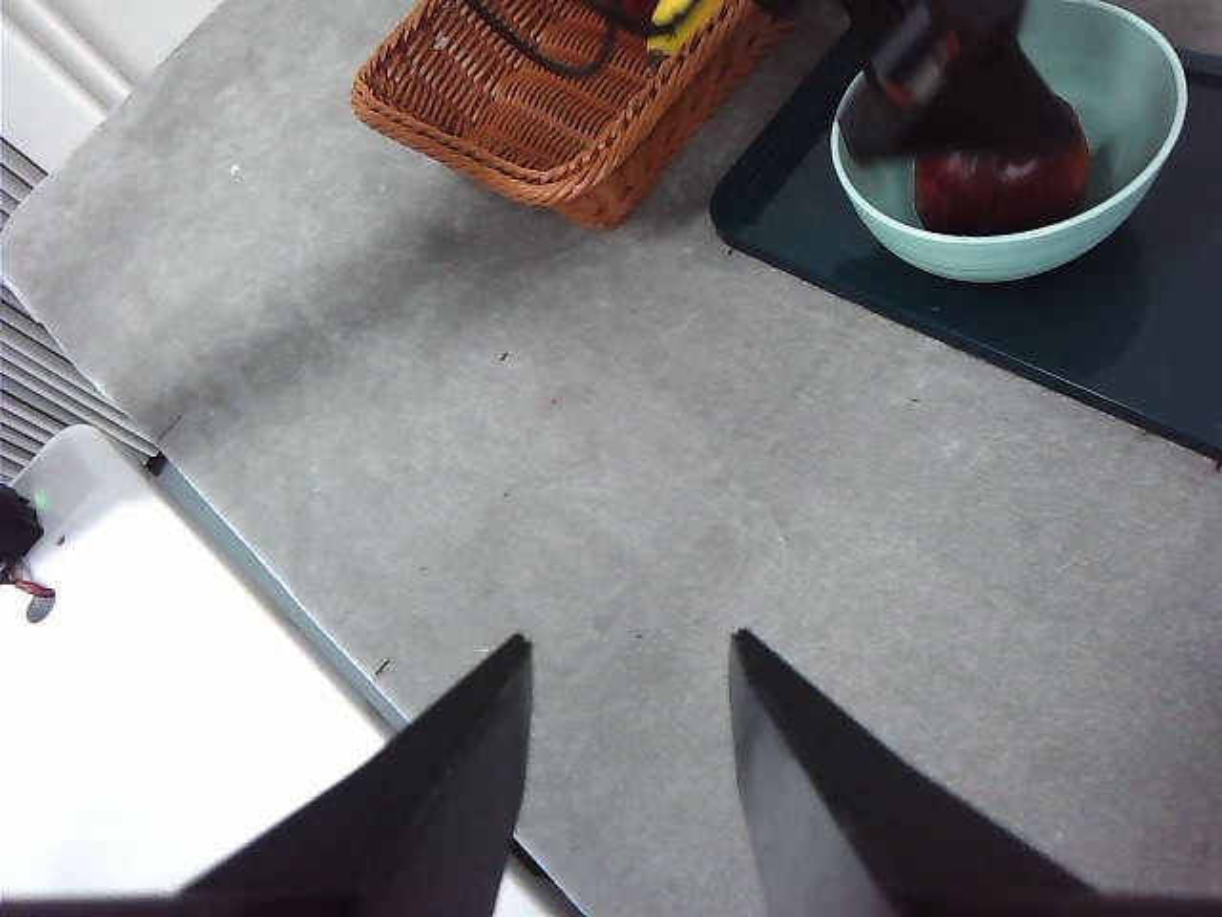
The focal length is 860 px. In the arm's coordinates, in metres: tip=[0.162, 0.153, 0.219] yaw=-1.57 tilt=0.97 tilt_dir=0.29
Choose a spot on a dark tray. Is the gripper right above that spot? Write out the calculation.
Dark tray: at (1117, 329)
Where the gripper would land: (857, 844)
Offset right in the image: about 0.119 m
Offset up in the image: about 0.170 m
Image right, in the arm's axes = (cos(yaw), sin(yaw)) = (cos(-1.57), sin(-1.57)) = (0.001, -1.000)
Image up, in the arm's axes = (-sin(yaw), cos(yaw)) = (1.000, 0.001)
Move = offset right * image right + offset up * image up = 0.119 * (0.001, -1.000) + 0.170 * (1.000, 0.001) = (0.170, -0.119) m
Target = tip + move = (0.162, 0.153) + (0.170, -0.119) = (0.332, 0.034) m
Length of the move = sqrt(0.170^2 + (-0.119)^2) = 0.208 m
Lined up (within 0.02 m)? 0.208 >= 0.02, so no
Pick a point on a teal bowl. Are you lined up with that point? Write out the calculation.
Teal bowl: at (1096, 52)
Where the gripper would land: (857, 844)
Offset right in the image: about 0.133 m
Offset up in the image: about 0.263 m
Image right, in the arm's axes = (cos(yaw), sin(yaw)) = (cos(-1.57), sin(-1.57)) = (0.001, -1.000)
Image up, in the arm's axes = (-sin(yaw), cos(yaw)) = (1.000, 0.001)
Move = offset right * image right + offset up * image up = 0.133 * (0.001, -1.000) + 0.263 * (1.000, 0.001) = (0.263, -0.133) m
Target = tip + move = (0.162, 0.153) + (0.263, -0.133) = (0.425, 0.020) m
Length of the move = sqrt(0.263^2 + (-0.133)^2) = 0.295 m
Lined up (within 0.02 m)? 0.295 >= 0.02, so no
